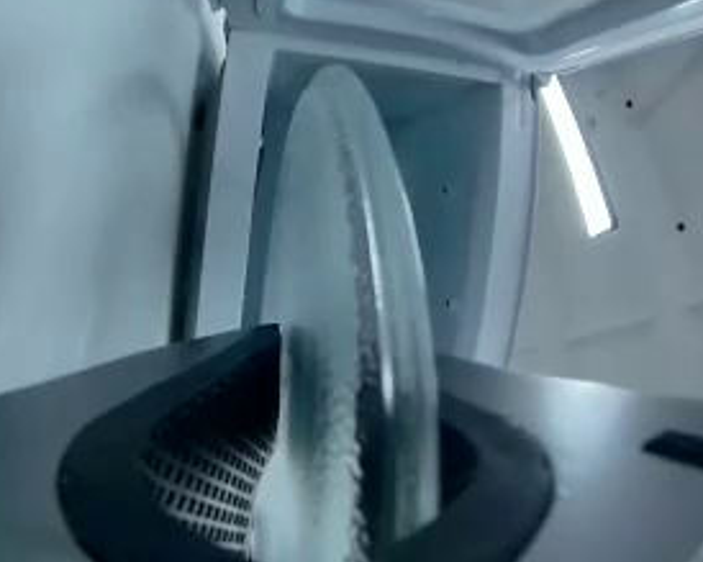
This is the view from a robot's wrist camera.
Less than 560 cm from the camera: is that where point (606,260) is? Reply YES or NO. YES.
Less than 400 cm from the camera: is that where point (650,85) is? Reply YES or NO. YES.
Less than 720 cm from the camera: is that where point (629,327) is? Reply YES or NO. YES.
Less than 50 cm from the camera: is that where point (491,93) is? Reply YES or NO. YES.
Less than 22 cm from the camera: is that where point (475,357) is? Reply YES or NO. NO.
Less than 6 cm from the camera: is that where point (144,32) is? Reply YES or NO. NO.
